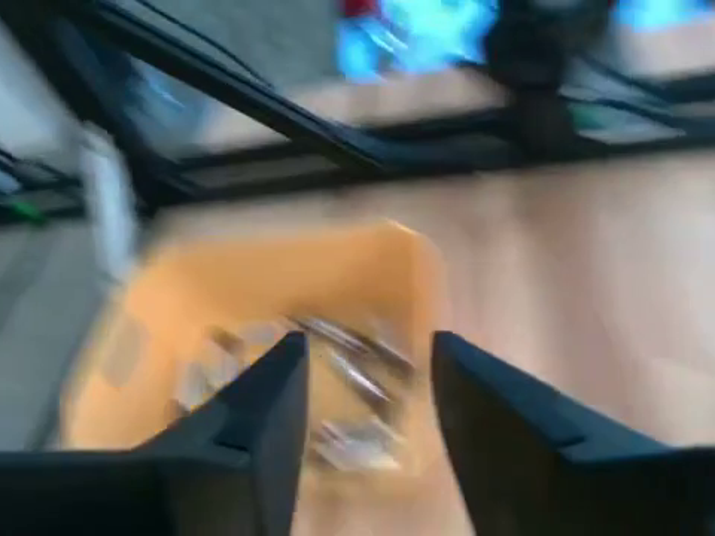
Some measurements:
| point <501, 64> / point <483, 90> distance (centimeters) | 13.6 |
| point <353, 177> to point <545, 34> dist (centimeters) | 18.2 |
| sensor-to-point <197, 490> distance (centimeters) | 4.0 |
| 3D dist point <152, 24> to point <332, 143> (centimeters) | 15.8 |
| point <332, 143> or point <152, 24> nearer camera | point <152, 24> |
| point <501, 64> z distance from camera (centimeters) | 34.1 |
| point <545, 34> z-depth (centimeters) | 31.2 |
